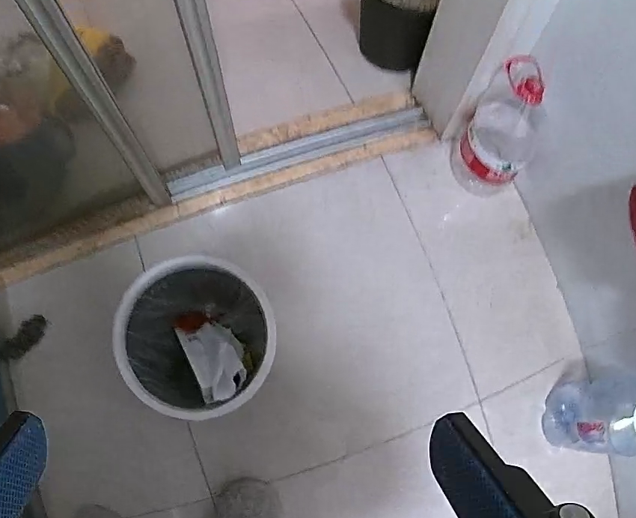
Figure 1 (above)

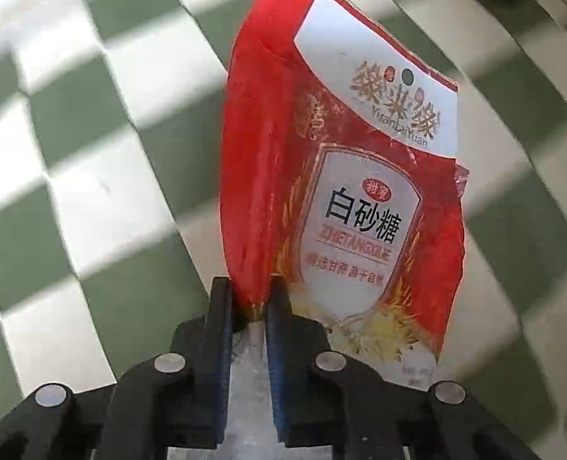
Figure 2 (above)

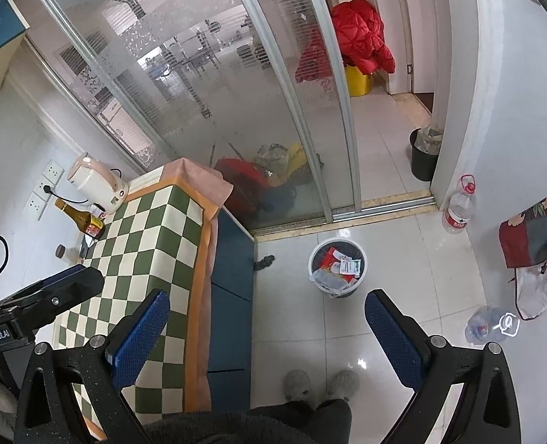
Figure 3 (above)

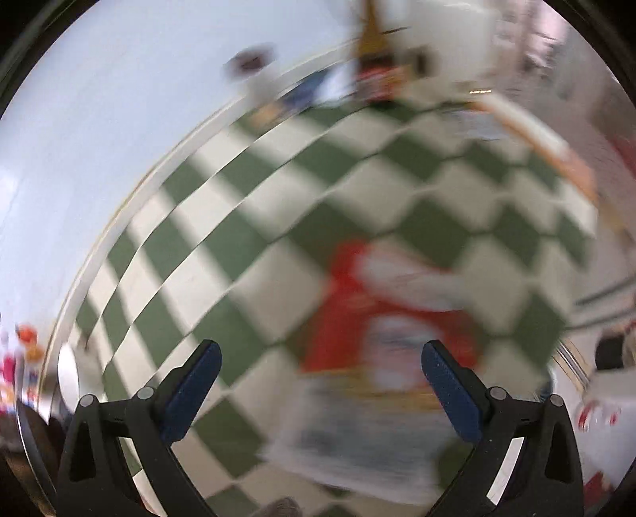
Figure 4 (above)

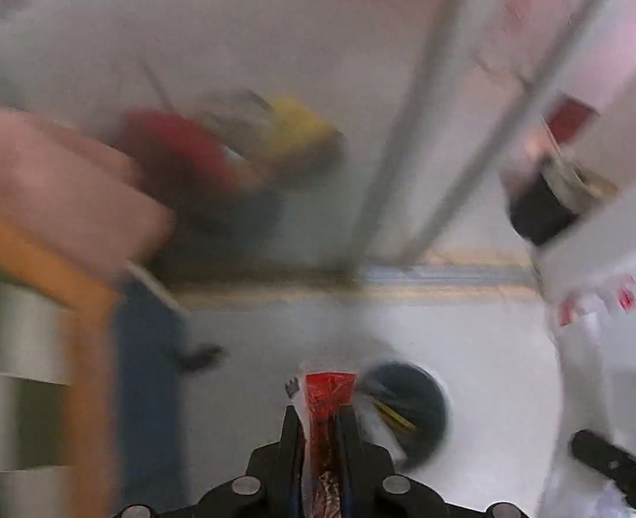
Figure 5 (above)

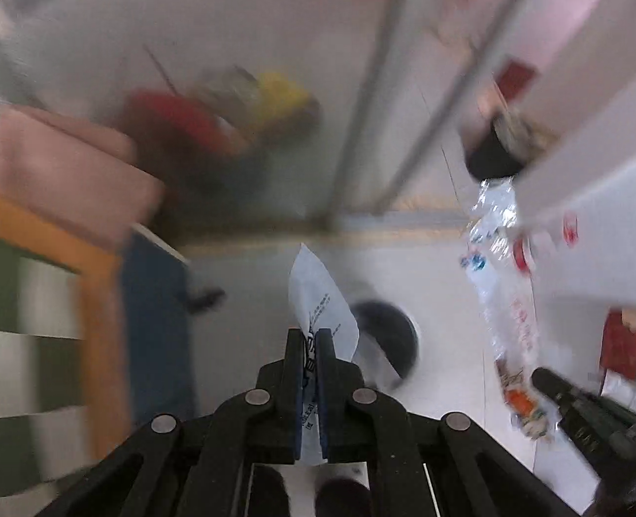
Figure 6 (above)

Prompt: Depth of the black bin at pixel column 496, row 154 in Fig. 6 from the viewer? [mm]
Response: The camera is 928 millimeters from the black bin at pixel column 496, row 154 in Fig. 6.

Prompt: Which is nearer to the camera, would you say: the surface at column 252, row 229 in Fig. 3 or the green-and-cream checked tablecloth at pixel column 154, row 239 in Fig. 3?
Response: The green-and-cream checked tablecloth at pixel column 154, row 239 in Fig. 3 is nearer the lens.

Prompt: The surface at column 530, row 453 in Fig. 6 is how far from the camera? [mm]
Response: The depth is 849 millimeters.

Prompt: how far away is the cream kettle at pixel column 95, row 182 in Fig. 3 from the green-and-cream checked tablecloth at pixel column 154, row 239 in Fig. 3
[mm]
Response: Around 367 millimeters, point to point.

